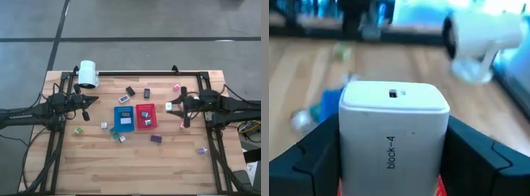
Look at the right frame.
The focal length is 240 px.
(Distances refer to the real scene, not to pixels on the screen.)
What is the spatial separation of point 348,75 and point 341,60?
0.067m

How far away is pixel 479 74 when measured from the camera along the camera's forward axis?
59.9 centimetres

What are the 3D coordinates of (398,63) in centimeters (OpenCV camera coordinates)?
(-0.4, -8.9, 62.5)

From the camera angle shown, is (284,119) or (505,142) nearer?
(284,119)

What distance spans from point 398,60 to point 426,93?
0.549 meters

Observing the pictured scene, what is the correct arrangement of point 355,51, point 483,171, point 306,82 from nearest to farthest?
point 483,171, point 306,82, point 355,51

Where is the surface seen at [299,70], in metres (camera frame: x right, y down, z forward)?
(-0.233, -0.063, 0.535)

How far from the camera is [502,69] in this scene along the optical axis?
66.0 centimetres

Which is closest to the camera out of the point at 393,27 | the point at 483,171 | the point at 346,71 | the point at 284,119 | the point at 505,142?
the point at 483,171

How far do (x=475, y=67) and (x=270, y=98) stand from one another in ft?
1.575

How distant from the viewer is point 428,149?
0.093m

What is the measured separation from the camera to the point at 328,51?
2.045 feet

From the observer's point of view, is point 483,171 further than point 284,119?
No

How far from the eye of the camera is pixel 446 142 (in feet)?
0.304

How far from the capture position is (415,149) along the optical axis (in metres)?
0.092

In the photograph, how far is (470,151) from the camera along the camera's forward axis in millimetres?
77

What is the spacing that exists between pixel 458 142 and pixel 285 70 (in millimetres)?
530

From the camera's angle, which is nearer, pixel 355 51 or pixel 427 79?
pixel 427 79

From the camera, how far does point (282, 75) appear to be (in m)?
0.513

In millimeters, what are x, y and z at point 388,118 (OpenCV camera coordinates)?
(-4, 7, 86)

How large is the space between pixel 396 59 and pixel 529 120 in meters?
0.328

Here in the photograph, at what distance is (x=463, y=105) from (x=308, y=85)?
1.087 feet

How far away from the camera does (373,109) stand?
0.278ft
